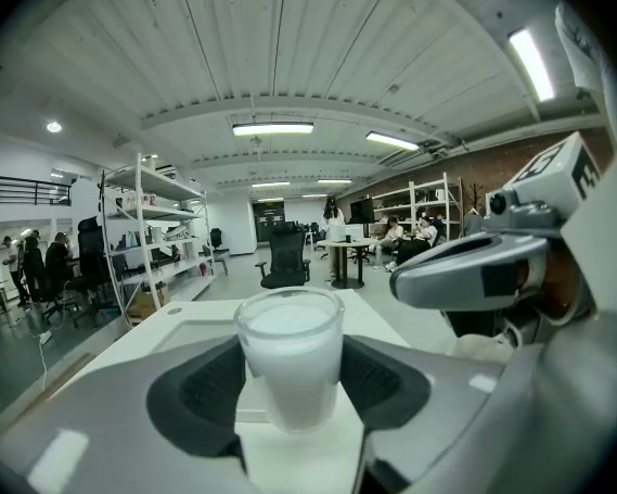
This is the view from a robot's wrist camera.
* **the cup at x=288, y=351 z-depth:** 57 mm
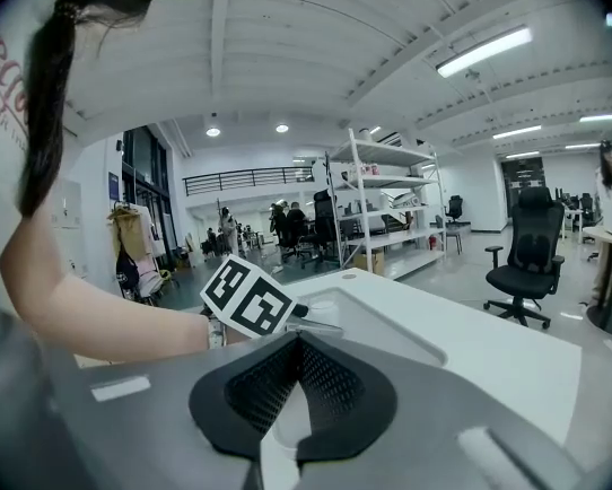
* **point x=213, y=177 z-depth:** 5410 mm
